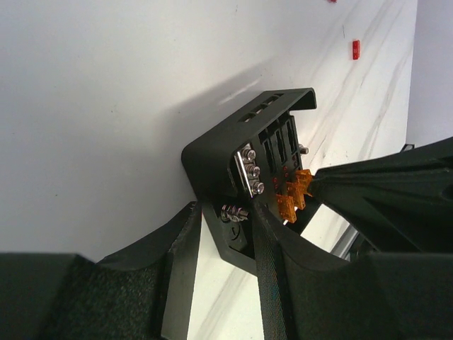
How far left or right should I steer the arm to line up with the silver screw at pixel column 257, row 187 in mm? Reply in plain English.
Answer:
22 millimeters right, more or less.
Going 300 millimeters along the direction the fingers point: short of the red fuse at pixel column 356, row 44 still?
Answer:
No
left or right of the gripper, the red fuse at pixel column 356, row 44? Reply in plain English.
Answer:
I'm going with right.
